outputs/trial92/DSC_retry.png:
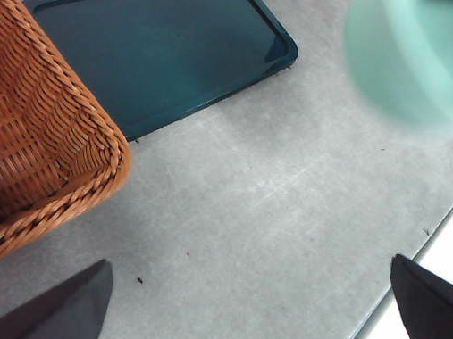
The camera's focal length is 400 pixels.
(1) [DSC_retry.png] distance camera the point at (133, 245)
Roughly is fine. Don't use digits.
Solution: three hundred twenty-nine millimetres
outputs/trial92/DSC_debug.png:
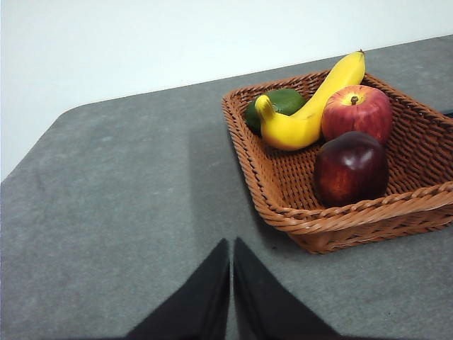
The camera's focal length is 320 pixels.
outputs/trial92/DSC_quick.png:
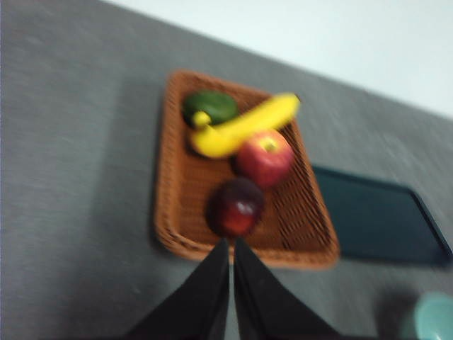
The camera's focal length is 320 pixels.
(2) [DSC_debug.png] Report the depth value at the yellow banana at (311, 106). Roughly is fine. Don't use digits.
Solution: three hundred eighty-four millimetres
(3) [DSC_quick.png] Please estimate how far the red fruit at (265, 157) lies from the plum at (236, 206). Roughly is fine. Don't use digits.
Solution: eighty-five millimetres
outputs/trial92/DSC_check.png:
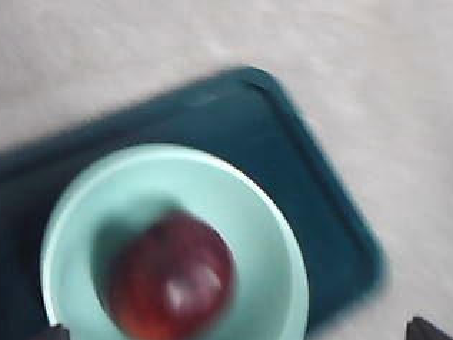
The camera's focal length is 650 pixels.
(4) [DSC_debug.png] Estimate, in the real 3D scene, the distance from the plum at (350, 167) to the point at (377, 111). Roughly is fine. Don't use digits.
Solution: ninety-four millimetres
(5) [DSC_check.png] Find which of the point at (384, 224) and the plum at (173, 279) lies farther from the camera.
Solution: the point at (384, 224)
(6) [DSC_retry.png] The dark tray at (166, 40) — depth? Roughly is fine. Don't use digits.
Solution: four hundred twenty-eight millimetres
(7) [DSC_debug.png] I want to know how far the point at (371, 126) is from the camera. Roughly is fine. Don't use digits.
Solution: three hundred fourteen millimetres
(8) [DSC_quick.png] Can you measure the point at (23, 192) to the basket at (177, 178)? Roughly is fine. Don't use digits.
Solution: one hundred fifty-one millimetres
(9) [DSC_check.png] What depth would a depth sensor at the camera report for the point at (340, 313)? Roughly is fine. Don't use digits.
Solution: three hundred seventy-four millimetres
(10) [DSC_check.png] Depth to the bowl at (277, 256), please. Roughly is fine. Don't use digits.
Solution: three hundred twenty-five millimetres
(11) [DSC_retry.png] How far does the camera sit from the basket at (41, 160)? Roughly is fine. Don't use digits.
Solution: three hundred twenty-four millimetres
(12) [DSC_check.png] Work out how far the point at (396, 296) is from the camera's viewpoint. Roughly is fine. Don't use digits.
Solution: three hundred ninety-nine millimetres
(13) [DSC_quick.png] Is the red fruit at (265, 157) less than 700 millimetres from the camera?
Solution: yes
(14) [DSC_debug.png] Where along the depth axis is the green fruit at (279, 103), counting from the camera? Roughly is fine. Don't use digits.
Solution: four hundred four millimetres
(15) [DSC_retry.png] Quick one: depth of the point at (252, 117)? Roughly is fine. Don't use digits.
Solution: four hundred twenty-nine millimetres
